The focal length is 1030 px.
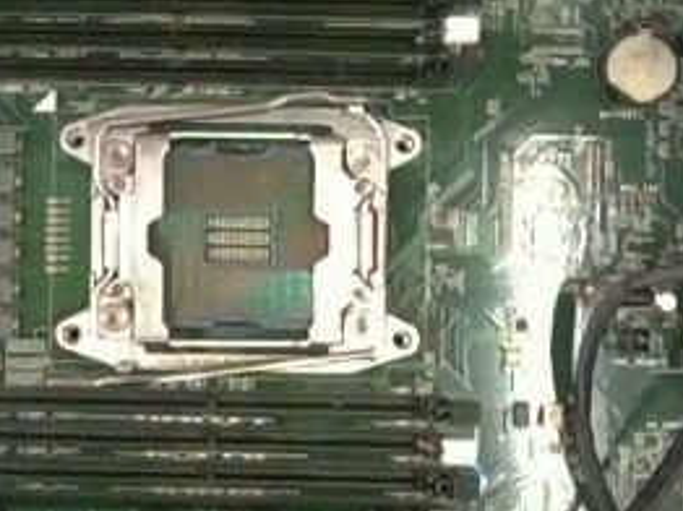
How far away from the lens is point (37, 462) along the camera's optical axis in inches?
11.19

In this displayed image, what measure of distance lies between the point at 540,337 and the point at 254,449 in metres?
0.09

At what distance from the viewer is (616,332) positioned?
30.7 centimetres

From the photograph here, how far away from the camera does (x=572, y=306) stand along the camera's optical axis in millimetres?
308

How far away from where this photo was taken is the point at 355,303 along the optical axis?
0.968 feet

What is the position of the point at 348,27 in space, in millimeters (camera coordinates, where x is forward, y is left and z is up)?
(300, -1, 66)

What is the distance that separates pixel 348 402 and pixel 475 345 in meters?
0.04

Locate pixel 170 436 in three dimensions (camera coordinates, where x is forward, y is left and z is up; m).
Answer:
(0.288, 0.049, -0.052)

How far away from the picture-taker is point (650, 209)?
0.31m

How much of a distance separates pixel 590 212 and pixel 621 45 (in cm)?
4.8

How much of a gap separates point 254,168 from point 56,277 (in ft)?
0.21

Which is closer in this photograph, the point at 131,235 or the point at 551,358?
the point at 131,235

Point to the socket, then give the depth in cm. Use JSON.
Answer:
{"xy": [238, 243], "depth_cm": 29.3}

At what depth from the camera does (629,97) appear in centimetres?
30.8

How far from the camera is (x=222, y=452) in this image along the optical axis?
29.2 centimetres

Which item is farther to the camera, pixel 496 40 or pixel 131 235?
pixel 496 40

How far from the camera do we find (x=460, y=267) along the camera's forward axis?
0.30 m
